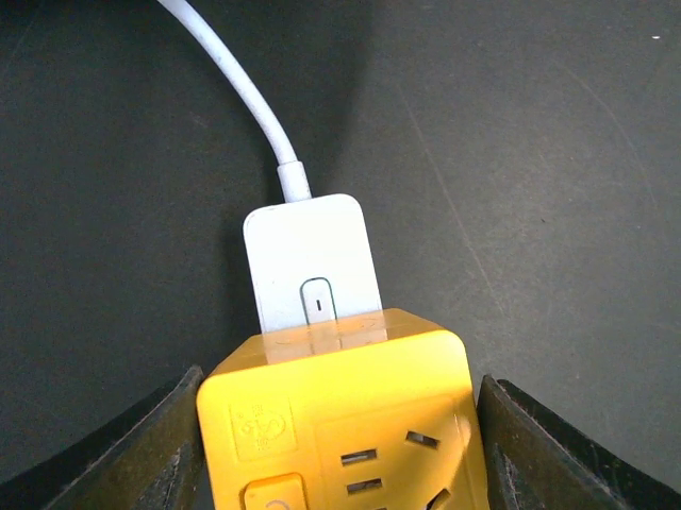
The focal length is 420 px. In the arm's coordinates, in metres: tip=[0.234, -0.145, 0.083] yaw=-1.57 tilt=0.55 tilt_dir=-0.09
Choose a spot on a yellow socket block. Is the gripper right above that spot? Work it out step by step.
Yellow socket block: at (346, 413)
Going straight down, the gripper lands at: (344, 402)
Gap right in the image ≈ 0.000 m
Gap up in the image ≈ -0.001 m
Image right, in the arm's axes = (cos(yaw), sin(yaw)) = (cos(-1.57), sin(-1.57)) = (0.001, -1.000)
Image up, in the arm's axes = (-sin(yaw), cos(yaw)) = (1.000, 0.001)
Move = gap right * image right + gap up * image up = 0.000 * (0.001, -1.000) + (-0.001) * (1.000, 0.001) = (-0.001, 0.000) m
New position = tip + move = (0.234, -0.145) + (-0.001, 0.000) = (0.233, -0.145) m
Length of the move = sqrt((-0.001)^2 + 0.000^2) = 0.001 m
Lined up (within 0.02 m)? 0.001 < 0.02, so yes
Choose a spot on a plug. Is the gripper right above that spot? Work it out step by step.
Plug: at (313, 275)
Going straight down, the gripper lands at: (344, 402)
Gap right in the image ≈ -0.009 m
Gap up in the image ≈ 0.031 m
Image right, in the arm's axes = (cos(yaw), sin(yaw)) = (cos(-1.57), sin(-1.57)) = (0.001, -1.000)
Image up, in the arm's axes = (-sin(yaw), cos(yaw)) = (1.000, 0.001)
Move = gap right * image right + gap up * image up = -0.009 * (0.001, -1.000) + 0.031 * (1.000, 0.001) = (0.031, 0.009) m
New position = tip + move = (0.234, -0.145) + (0.031, 0.009) = (0.265, -0.136) m
Length of the move = sqrt(0.031^2 + 0.009^2) = 0.032 m
Lined up (within 0.02 m)? 0.032 >= 0.02, so no
